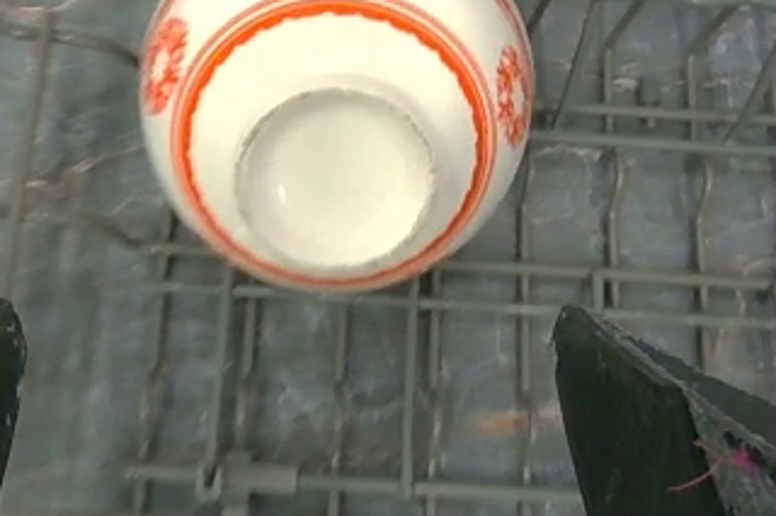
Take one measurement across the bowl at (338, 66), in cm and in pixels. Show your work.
Real size ~ 10.2 cm
Opposite edges: (141, 96), (532, 96)
Size in pixels = 532 - 141 = 391 px
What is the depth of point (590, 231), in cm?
31.3
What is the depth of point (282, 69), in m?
0.225
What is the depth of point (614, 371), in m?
0.123
